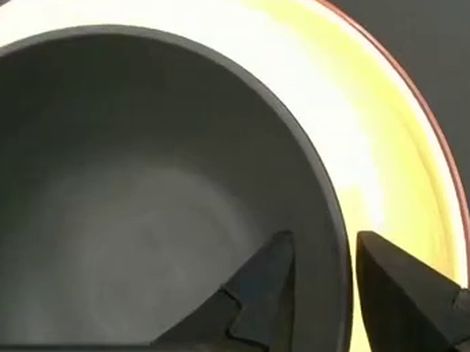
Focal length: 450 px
Prompt: How far apart are the jaw tips and the black bowl at pixel x=91, y=214?
A) 0.094 meters B) 0.047 meters
Response: A

